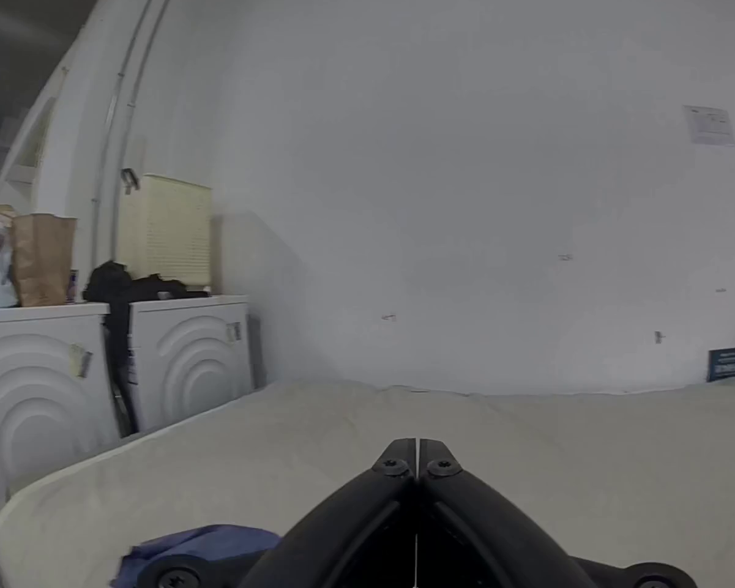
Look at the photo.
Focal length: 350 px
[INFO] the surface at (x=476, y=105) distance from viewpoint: 1.146 metres
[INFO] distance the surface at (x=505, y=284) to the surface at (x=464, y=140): 0.556 metres
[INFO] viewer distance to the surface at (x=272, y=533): 0.431 metres
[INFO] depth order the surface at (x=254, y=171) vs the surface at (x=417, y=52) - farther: the surface at (x=254, y=171)
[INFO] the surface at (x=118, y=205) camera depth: 1.574 metres
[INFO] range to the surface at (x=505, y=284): 1.131 metres
